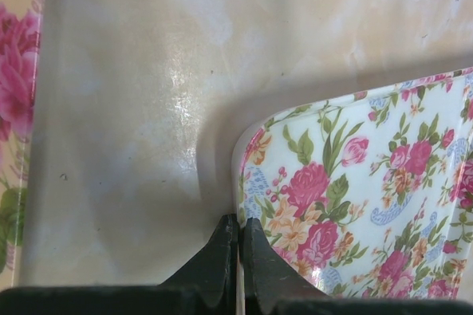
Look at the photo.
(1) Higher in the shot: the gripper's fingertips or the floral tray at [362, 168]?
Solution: the floral tray at [362, 168]
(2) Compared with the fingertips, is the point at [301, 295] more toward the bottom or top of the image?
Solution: bottom
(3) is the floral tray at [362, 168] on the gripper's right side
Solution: yes
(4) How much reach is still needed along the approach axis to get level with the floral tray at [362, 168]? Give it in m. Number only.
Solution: 0.044
